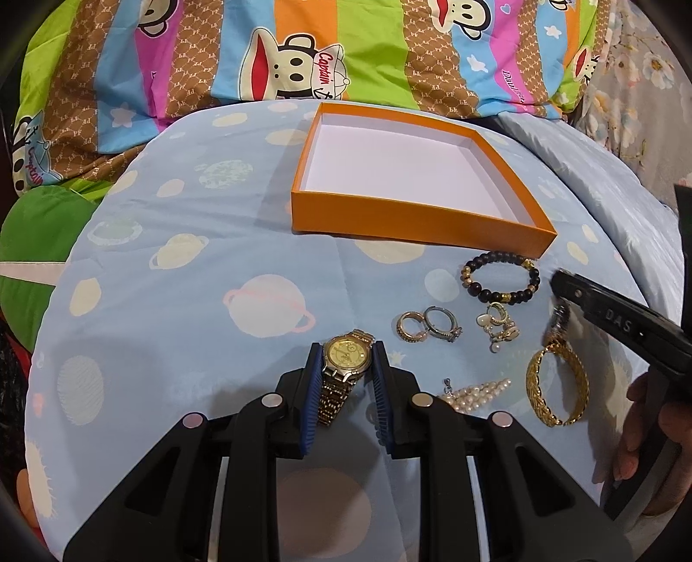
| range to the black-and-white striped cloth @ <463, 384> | No black-and-white striped cloth in this image |
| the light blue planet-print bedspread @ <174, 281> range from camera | 142 mm |
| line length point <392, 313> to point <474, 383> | 61 mm |
